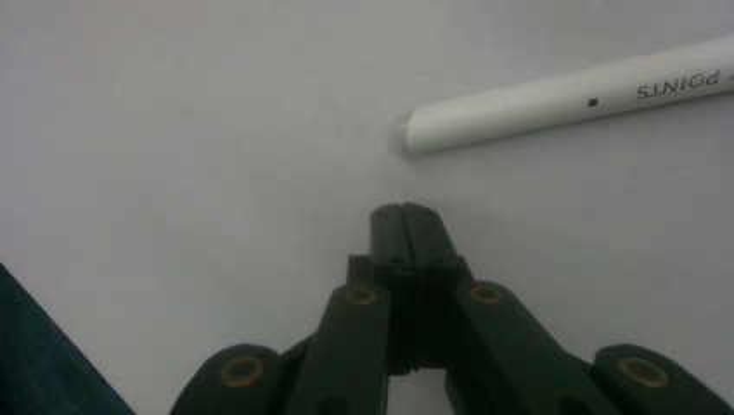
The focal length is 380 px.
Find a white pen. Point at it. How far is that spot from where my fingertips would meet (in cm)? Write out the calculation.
Where the fingertips would meet: pixel (396, 229), depth ≈ 11.2 cm
White pen: pixel (561, 95), depth ≈ 9.6 cm
Ahead = object depth - fingertip depth = 9.6 - 11.2 = -1.6 cm
Right of the fingertips ≈ 4.1 cm
Down from the fingertips ≈ -3.5 cm
Total distance = √(ahead² + right² + down²) = √((-1.6)² + 4.1² + (-3.5)²) = 5.6 cm
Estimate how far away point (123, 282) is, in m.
0.14
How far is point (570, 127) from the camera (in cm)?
10.9
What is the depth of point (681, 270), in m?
0.10
